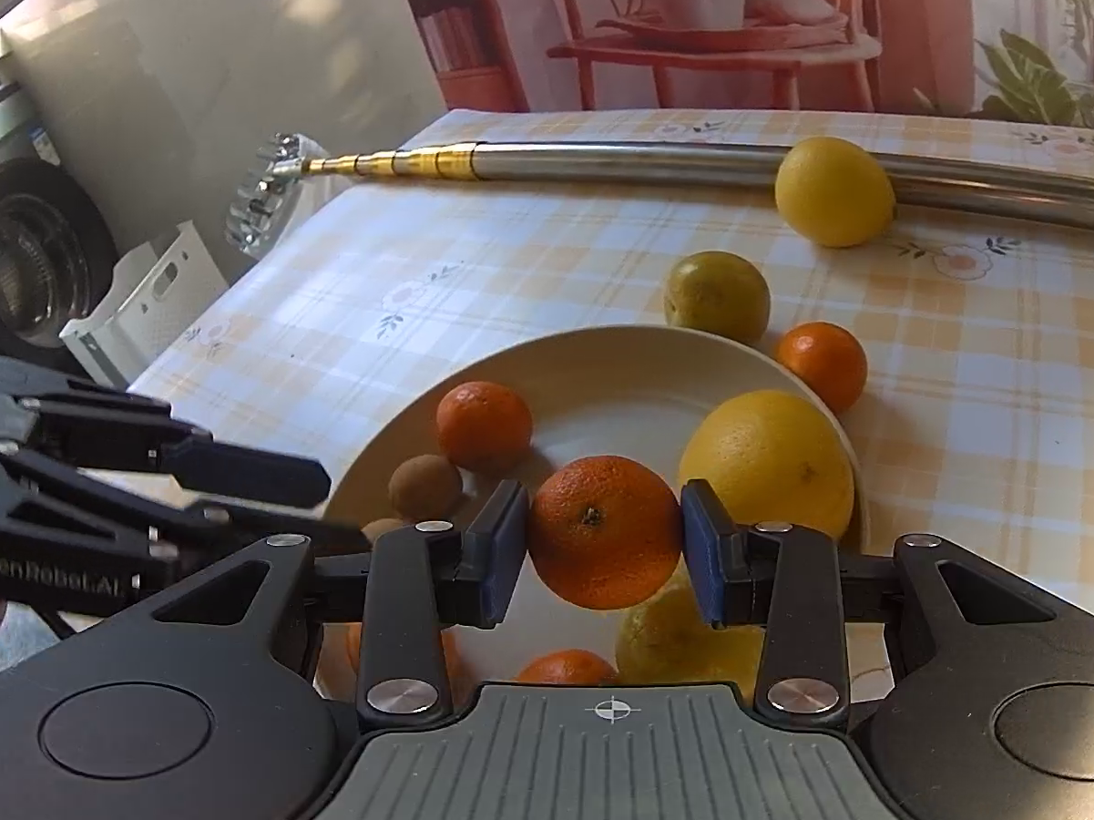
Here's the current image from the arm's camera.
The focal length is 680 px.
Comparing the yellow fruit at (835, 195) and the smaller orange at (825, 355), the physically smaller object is the smaller orange.
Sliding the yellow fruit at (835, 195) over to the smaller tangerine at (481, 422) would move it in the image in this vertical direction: down.
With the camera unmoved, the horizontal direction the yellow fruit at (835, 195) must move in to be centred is left.
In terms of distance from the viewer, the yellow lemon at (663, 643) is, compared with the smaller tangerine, closer.
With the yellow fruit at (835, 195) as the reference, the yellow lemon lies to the left in the picture.
